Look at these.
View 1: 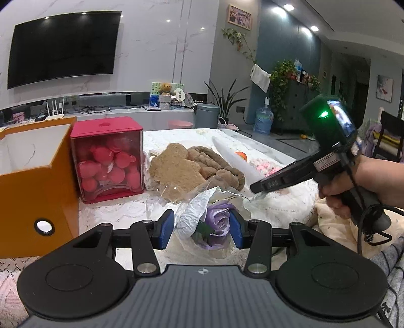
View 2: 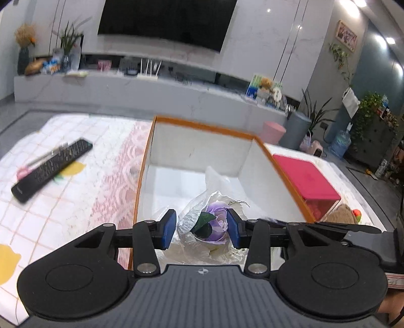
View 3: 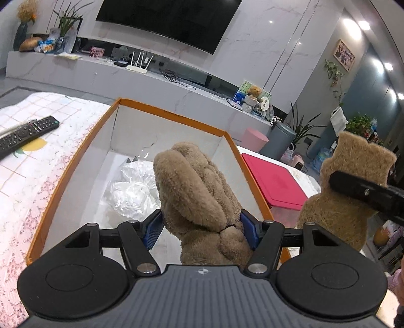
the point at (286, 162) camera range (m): 1.94
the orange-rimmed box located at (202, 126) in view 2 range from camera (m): 0.36
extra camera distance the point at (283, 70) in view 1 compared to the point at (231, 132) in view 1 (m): 1.58
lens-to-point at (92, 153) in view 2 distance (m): 0.37
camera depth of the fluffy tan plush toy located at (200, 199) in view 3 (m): 0.11
